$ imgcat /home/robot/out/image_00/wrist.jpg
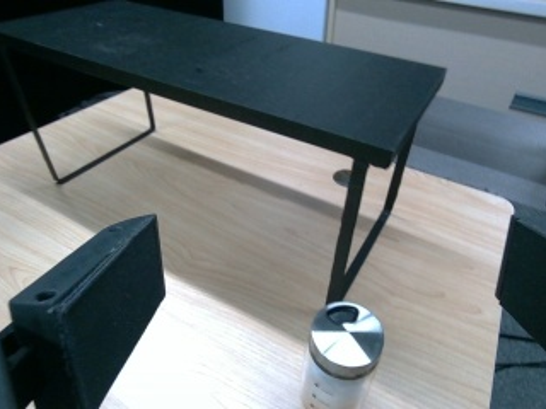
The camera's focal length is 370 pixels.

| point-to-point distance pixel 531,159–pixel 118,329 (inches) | 98.5 |
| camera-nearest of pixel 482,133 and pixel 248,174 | pixel 248,174 |
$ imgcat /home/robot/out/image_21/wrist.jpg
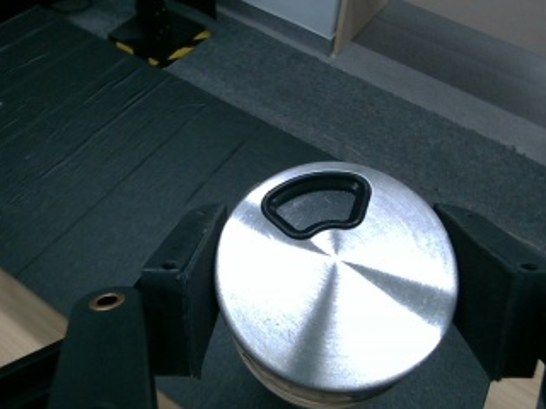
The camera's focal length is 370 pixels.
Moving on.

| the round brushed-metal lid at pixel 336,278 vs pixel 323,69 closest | round brushed-metal lid at pixel 336,278 |
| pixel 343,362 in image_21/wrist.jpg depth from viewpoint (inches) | 2.9 |
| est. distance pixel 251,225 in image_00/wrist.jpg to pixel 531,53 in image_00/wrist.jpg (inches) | 62.1 |
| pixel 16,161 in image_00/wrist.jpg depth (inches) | 20.3 |
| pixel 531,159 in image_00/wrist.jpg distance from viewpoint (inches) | 80.2 |
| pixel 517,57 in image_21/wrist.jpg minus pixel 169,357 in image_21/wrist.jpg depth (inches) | 75.2 |
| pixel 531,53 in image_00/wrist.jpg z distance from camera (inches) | 55.8 |
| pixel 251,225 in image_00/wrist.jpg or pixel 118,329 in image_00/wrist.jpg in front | pixel 118,329 in image_00/wrist.jpg |
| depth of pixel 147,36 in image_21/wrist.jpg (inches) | 69.6 |
